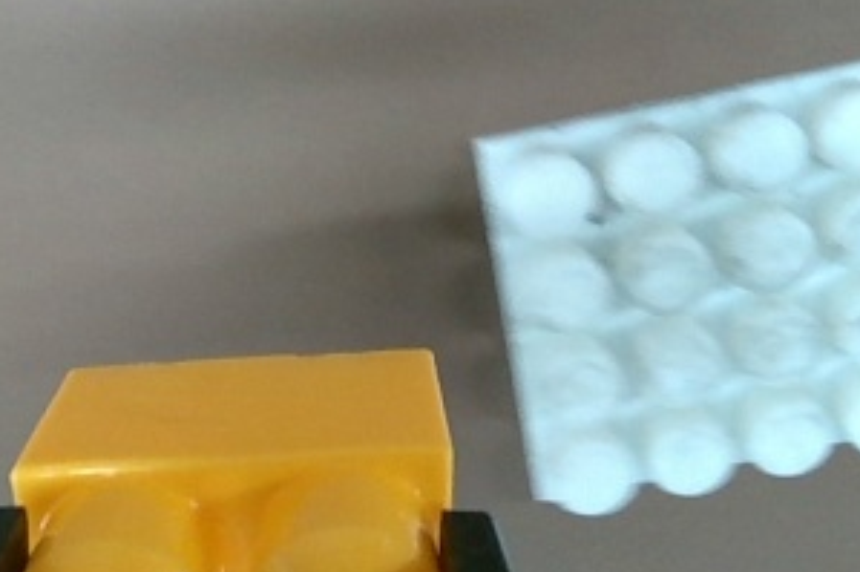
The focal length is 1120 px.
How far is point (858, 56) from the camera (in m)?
0.341
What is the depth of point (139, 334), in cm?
36.0
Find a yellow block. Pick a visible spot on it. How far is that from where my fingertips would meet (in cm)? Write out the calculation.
Where the fingertips would meet: pixel (232, 565), depth ≈ 16.4 cm
Yellow block: pixel (225, 504), depth ≈ 15.5 cm
Ahead = object depth − fingertip depth = 15.5 − 16.4 = -0.9 cm
Right of the fingertips ≈ 0.0 cm
Down from the fingertips ≈ -1.2 cm
Distance = √(ahead² + right² + down²) = √((-0.9)² + 0.0² + (-1.2)²) = 1.5 cm
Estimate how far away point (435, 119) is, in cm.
34.4
